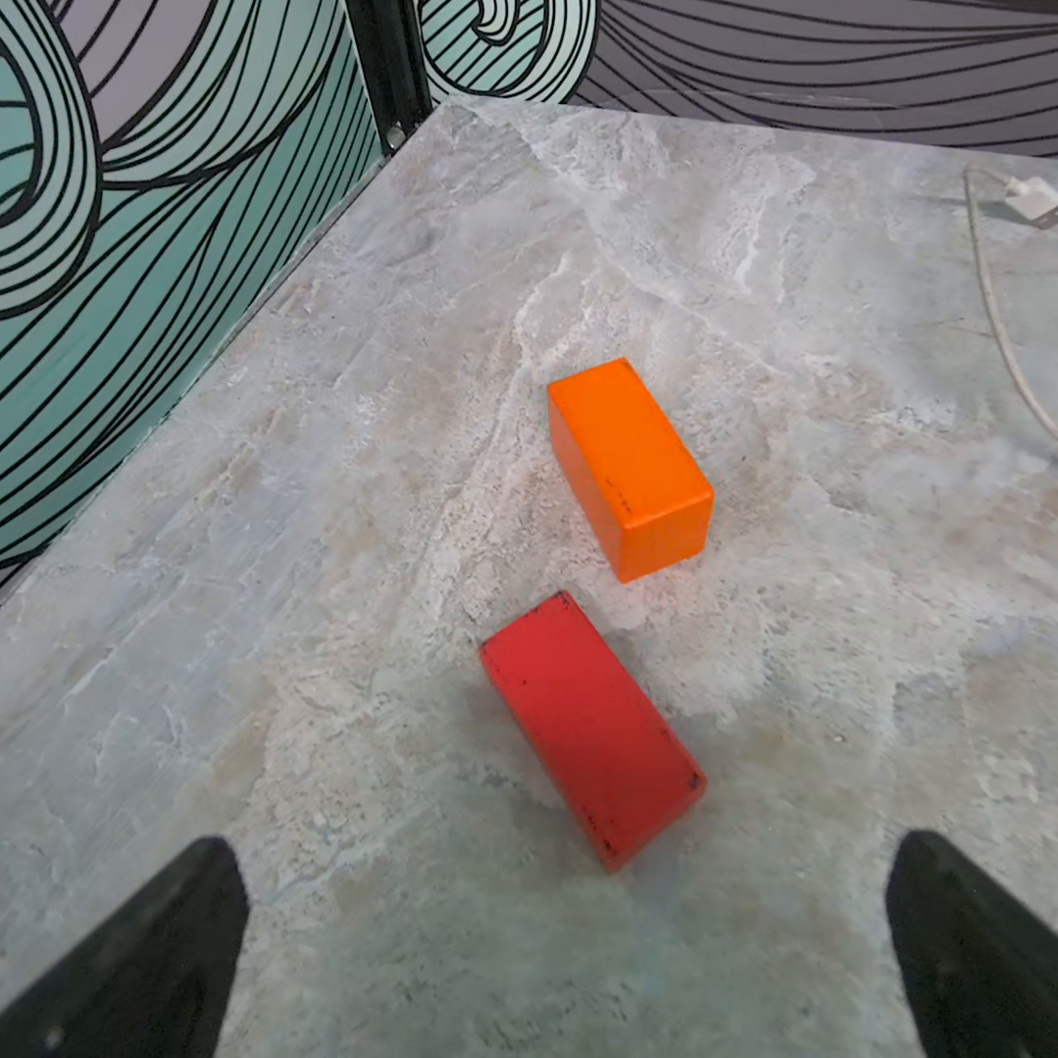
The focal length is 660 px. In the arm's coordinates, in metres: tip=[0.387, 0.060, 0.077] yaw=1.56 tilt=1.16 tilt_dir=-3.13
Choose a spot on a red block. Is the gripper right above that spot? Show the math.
Red block: at (588, 727)
Going straight down, the gripper lands at: (580, 940)
Gap right in the image ≈ 0.004 m
Gap up in the image ≈ 0.040 m
Image right, in the arm's axes = (cos(yaw), sin(yaw)) = (cos(1.56), sin(1.56)) = (0.011, 1.000)
Image up, in the arm's axes = (-sin(yaw), cos(yaw)) = (-1.000, 0.011)
Move = gap right * image right + gap up * image up = 0.004 * (0.011, 1.000) + 0.040 * (-1.000, 0.011) = (-0.040, 0.004) m
Target = tip + move = (0.387, 0.060) + (-0.040, 0.004) = (0.347, 0.064) m
Length of the move = sqrt((-0.040)^2 + 0.004^2) = 0.040 m
Lined up (within 0.02 m)? 0.040 >= 0.02, so no
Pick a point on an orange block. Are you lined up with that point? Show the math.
Orange block: at (629, 468)
Going straight down, the gripper lands at: (580, 940)
Gap right in the image ≈ 0.018 m
Gap up in the image ≈ 0.105 m
Image right, in the arm's axes = (cos(yaw), sin(yaw)) = (cos(1.56), sin(1.56)) = (0.011, 1.000)
Image up, in the arm's axes = (-sin(yaw), cos(yaw)) = (-1.000, 0.011)
Move = gap right * image right + gap up * image up = 0.018 * (0.011, 1.000) + 0.105 * (-1.000, 0.011) = (-0.105, 0.019) m
Target = tip + move = (0.387, 0.060) + (-0.105, 0.019) = (0.282, 0.079) m
Length of the move = sqrt((-0.105)^2 + 0.019^2) = 0.107 m
Lined up (within 0.02 m)? 0.107 >= 0.02, so no
